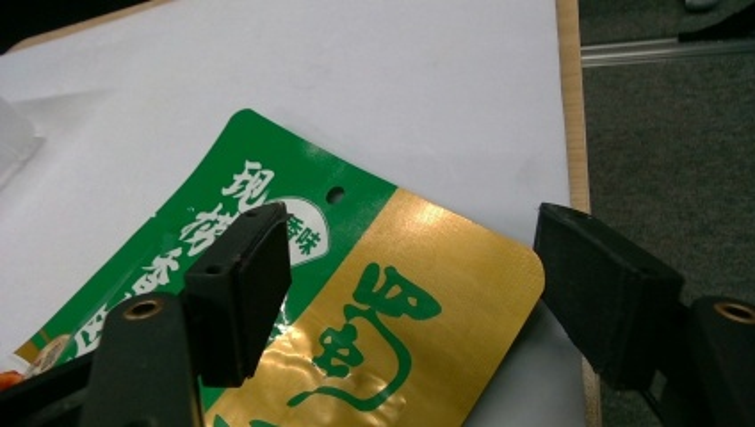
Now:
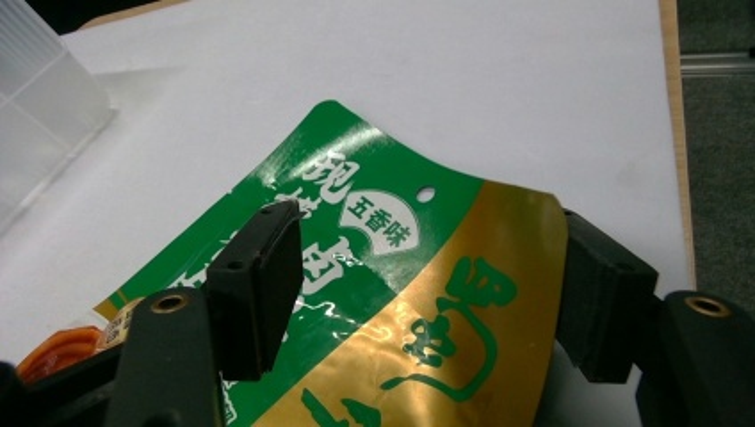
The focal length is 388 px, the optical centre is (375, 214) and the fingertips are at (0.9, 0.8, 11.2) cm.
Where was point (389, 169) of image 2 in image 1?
[301, 174]
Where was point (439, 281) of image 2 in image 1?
[347, 288]
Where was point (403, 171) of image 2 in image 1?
[314, 175]
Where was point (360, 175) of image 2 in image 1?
[275, 183]
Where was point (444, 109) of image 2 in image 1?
[362, 117]
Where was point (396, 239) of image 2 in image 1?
[307, 246]
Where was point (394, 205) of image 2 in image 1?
[306, 211]
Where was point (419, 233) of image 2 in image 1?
[328, 239]
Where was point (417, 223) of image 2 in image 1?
[327, 227]
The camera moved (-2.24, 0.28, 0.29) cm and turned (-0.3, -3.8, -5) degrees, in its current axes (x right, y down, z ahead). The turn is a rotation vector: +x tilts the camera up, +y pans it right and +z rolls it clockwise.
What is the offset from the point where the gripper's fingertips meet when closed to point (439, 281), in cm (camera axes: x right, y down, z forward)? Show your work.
Match in image 1: (347, 288)
Lens distortion: small
With the camera's turn undone = (347, 288) rotated by (0.3, 3.8, 5) degrees = (367, 284)
Disparity in x = 367 - 439 = -72 px
Pixels from centre = 367 - 375 = -8 px
Depth = (focal length * move right - pixels from centre * move ahead) / disparity = (388 * (-2.24) - (-8) * 0.29) / (-72) = (-869.12 - (-2.32)) / (-72) = -866.8 / (-72) = 12.0 cm
Right of the camera = (x - centre x) * depth / focal length = (439 - 375) * 12.0 / 388 = 2.0 cm
Down from the camera = (y - centre y) * depth / focal length = (281 - 214) * 12.0 / 388 = 2.1 cm
Offset = (right, down, depth) - fingertips = (2.0, 2.1, 12.0) - (0.9, 0.8, 11.2) = (1.1, 1.3, 0.8) cm
Between the fingers? maybe
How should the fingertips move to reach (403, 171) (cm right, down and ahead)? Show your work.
Match in image 1: (314, 175)
Lens distortion: small
With the camera's turn undone = (314, 175) rotated by (0.3, 3.8, 5) degrees = (344, 169)
Disparity in x = 344 - 403 = -59 px
Pixels from centre = 344 - 375 = -31 px
Depth = (focal length * move right - pixels from centre * move ahead) / disparity = (388 * (-2.24) - (-31) * 0.29) / (-59) = (-869.12 - (-8.99)) / (-59) = -860.13 / (-59) = 14.6 cm
Right of the camera = (x - centre x) * depth / focal length = (403 - 375) * 14.6 / 388 = 1.1 cm
Down from the camera = (y - centre y) * depth / focal length = (171 - 214) * 14.6 / 388 = -1.6 cm
Offset = (right, down, depth) - fingertips = (1.1, -1.6, 14.6) - (0.9, 0.8, 11.2) = (0.2, -2.4, 3.4) cm
Between the fingers? no
